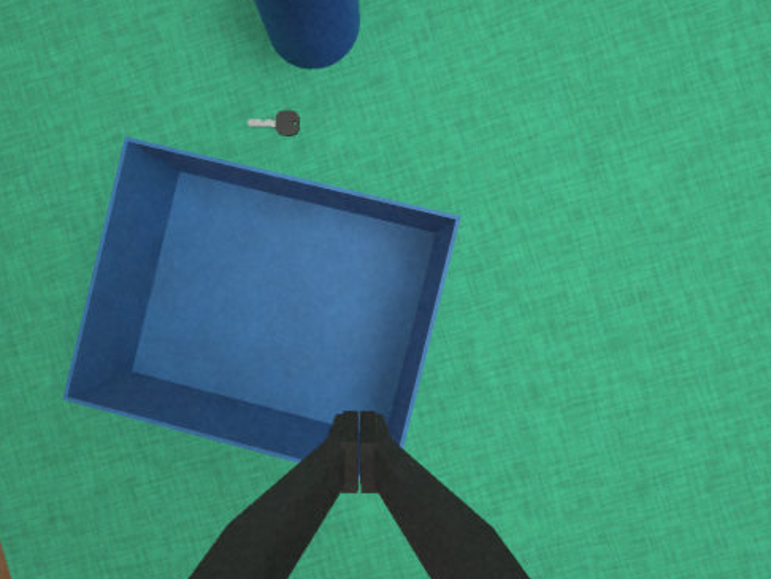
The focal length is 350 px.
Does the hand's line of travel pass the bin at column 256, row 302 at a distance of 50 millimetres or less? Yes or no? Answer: No
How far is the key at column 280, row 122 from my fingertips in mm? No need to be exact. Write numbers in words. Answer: Two hundred ninety-one millimetres
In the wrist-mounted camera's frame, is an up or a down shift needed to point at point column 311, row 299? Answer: Up
